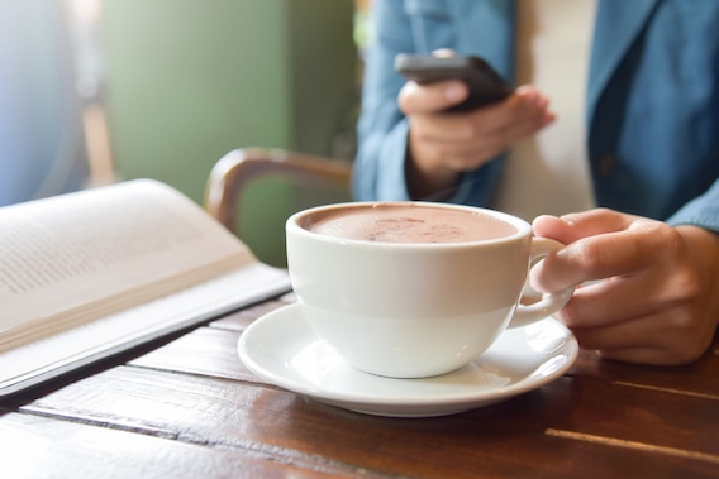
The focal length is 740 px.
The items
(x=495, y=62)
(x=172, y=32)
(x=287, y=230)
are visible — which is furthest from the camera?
(x=172, y=32)

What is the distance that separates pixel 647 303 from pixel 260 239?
4.62 ft

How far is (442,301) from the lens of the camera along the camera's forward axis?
1.29ft

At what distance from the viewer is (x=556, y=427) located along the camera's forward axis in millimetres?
395

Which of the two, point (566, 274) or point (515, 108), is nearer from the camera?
point (566, 274)

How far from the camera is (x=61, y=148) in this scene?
6.67 ft

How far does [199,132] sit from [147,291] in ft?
4.15

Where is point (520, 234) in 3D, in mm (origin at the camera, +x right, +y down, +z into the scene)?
(89, -3, 409)

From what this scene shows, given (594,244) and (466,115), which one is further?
(466,115)

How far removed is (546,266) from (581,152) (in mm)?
659

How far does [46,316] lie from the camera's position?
21.3 inches

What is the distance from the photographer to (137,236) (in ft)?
2.18

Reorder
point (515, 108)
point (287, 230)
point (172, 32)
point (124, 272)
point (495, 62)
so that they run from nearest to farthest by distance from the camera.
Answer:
point (287, 230) → point (124, 272) → point (515, 108) → point (495, 62) → point (172, 32)

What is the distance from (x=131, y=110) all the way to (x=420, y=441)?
1675mm

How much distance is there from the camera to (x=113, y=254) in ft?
2.06

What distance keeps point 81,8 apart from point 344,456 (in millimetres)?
2179

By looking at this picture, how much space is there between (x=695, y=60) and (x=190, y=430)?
0.81 meters

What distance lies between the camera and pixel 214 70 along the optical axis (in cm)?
179

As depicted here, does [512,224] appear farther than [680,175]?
No

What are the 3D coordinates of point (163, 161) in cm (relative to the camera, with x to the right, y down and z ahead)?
(-50, -20, 189)

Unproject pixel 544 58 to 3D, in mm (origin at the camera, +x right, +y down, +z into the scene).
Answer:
(265, -258, 1059)

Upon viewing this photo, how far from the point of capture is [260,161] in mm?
1095

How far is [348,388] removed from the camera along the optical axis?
0.41m
